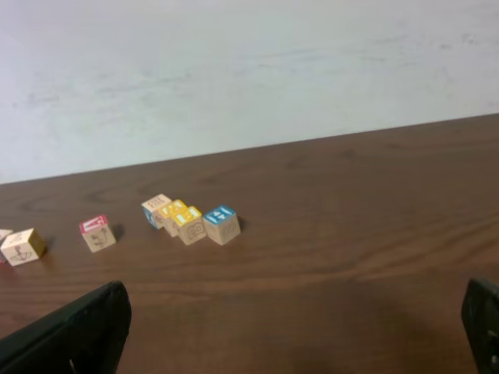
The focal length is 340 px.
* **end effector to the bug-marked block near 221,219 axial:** 25.9 cm
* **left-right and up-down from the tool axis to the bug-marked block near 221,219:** left 7.8 cm / down 12.3 cm
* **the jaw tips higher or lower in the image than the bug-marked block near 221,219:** lower
